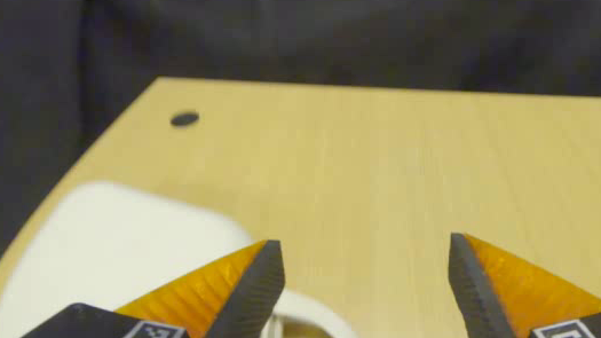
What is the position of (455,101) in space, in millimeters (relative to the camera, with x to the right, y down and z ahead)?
(300, -142, 647)

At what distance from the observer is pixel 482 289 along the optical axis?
10.4 cm

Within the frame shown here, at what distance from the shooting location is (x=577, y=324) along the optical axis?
66 millimetres

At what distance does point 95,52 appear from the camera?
105.9 centimetres

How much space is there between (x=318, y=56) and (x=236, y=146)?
46.5 centimetres

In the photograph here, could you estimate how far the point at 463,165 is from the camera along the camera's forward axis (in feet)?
1.679

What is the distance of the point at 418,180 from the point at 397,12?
53.3 cm

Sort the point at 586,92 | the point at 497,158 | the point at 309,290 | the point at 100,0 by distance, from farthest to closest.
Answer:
the point at 100,0
the point at 586,92
the point at 497,158
the point at 309,290

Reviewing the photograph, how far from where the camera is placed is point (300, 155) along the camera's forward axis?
55.0cm

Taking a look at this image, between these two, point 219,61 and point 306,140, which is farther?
point 219,61

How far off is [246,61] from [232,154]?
0.512 metres

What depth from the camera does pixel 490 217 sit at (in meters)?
0.430

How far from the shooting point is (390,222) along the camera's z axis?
0.439 m

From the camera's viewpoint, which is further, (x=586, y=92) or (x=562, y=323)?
(x=586, y=92)

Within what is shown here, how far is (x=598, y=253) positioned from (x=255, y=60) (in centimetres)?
92.6

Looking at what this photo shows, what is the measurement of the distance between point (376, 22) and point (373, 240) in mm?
641

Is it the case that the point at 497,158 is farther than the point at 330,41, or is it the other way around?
the point at 330,41

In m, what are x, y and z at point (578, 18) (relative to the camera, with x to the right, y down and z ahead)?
(0.702, -0.399, 0.642)

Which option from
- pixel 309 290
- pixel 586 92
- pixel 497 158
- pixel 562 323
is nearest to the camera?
pixel 562 323

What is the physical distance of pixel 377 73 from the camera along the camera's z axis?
35.16 inches

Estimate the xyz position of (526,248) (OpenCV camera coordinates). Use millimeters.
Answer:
(269, 129, 384)

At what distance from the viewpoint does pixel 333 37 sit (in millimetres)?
859

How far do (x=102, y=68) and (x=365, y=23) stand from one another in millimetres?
924
